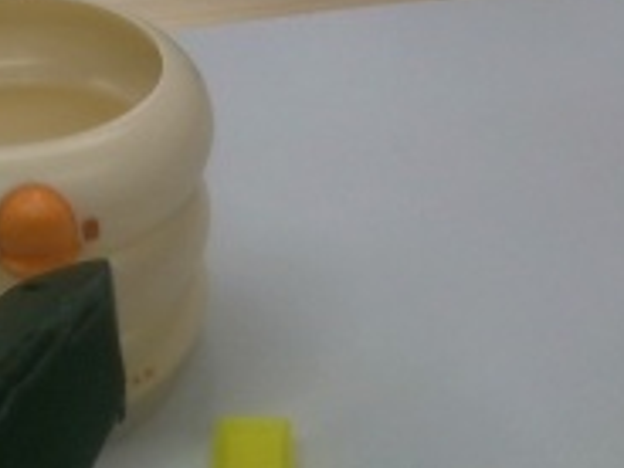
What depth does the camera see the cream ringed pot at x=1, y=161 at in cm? 16.1
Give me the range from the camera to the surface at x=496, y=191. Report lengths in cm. 34.3
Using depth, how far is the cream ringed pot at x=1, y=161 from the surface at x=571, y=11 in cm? 45.7
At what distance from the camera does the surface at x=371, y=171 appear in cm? 34.1
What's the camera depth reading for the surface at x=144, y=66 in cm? 21.5
